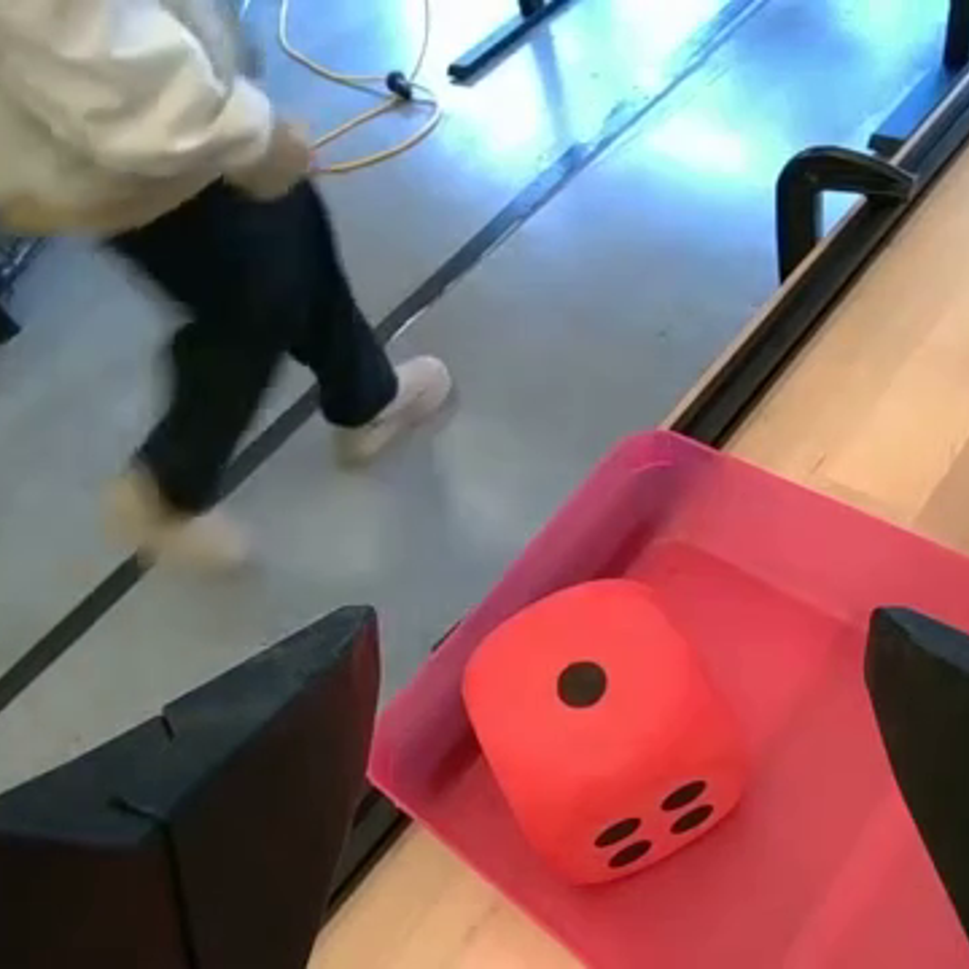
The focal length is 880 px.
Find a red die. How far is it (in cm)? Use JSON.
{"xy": [606, 728], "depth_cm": 28.1}
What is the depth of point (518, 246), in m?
2.177
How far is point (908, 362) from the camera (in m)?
0.486
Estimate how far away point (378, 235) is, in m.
2.350
